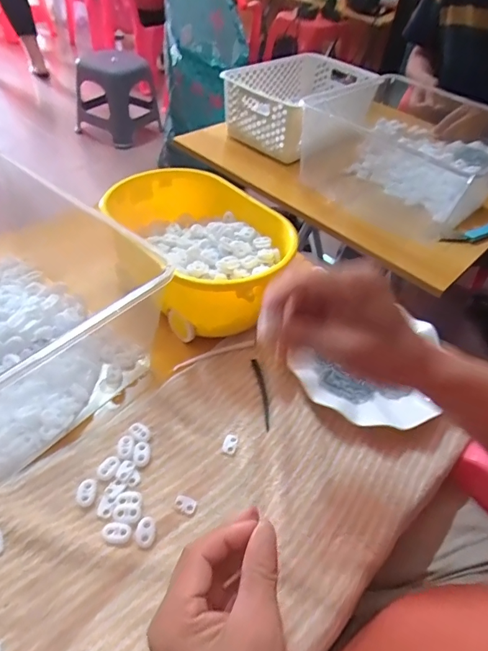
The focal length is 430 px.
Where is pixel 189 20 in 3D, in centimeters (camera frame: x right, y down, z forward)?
(-16.9, -93.9, 131.8)

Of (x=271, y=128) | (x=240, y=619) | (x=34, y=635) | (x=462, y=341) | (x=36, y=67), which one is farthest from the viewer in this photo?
(x=36, y=67)

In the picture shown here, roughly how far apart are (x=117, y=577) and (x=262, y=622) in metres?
0.14

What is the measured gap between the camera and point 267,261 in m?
0.50

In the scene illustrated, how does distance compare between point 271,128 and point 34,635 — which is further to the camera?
point 271,128

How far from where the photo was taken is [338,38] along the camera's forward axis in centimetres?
191.8

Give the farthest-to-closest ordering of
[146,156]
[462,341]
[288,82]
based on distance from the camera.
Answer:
[146,156] → [462,341] → [288,82]

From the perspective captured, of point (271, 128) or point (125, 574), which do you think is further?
point (271, 128)

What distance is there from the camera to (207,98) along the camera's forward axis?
1.34m

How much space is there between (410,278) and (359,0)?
72.03 inches

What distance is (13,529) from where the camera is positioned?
13.19 inches

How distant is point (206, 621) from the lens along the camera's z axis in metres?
0.23

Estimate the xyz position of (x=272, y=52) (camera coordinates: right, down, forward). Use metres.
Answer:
(0.140, -1.322, 2.071)

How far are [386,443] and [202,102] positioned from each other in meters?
1.29

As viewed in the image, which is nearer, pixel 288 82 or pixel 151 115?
pixel 288 82

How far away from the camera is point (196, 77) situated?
4.007 feet

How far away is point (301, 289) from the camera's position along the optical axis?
0.981 feet

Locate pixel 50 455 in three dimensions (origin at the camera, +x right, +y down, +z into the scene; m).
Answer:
(-0.173, 0.116, 0.381)

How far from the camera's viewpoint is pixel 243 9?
1.82 meters

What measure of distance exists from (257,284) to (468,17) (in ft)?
3.83

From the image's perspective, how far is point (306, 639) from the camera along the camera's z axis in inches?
12.04

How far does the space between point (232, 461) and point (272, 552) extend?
0.14 m

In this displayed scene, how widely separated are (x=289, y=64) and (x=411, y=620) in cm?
98.1
